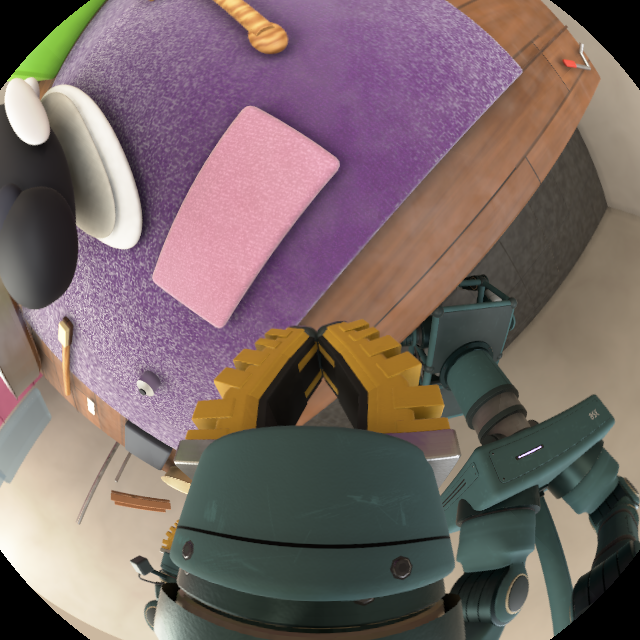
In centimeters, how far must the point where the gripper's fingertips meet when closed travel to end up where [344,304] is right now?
16.7

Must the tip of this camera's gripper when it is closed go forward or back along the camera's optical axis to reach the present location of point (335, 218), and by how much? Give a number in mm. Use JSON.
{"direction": "forward", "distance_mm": 95}

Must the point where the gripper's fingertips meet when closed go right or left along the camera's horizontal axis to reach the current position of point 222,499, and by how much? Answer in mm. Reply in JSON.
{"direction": "left", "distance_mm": 17}

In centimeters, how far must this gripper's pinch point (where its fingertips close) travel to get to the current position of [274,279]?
14.9

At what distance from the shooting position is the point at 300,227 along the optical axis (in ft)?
0.710

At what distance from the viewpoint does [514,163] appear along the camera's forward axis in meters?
0.176

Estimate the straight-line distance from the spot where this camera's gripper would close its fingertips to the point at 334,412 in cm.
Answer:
146.8

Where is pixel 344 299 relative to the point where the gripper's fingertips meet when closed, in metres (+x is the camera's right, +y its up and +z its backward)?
(0.028, 0.044, -0.157)

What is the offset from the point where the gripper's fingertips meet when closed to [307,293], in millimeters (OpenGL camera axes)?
(-13, 48, -133)

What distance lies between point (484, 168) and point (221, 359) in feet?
1.341

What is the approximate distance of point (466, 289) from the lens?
0.827 metres

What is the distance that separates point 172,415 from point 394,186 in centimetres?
50.9

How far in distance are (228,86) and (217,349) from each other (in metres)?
0.311

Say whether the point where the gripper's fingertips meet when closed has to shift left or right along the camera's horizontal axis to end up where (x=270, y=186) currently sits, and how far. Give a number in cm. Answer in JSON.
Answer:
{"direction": "left", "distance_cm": 4.3}

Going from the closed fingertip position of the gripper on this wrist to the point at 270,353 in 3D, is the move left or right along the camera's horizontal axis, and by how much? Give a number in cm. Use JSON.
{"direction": "left", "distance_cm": 2.1}

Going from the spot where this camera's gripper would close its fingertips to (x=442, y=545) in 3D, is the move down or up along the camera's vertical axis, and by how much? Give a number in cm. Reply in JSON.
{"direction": "down", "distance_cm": 2.2}

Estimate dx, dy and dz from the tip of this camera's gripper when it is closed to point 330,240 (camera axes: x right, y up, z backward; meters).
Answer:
(0.010, 0.097, -0.106)

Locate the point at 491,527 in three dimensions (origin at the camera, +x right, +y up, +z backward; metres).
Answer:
(0.260, -0.315, -0.191)

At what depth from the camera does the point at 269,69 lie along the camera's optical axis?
13.3 cm

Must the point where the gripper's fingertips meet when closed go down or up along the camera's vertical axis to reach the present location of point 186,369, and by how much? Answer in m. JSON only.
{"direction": "down", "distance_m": 0.054}
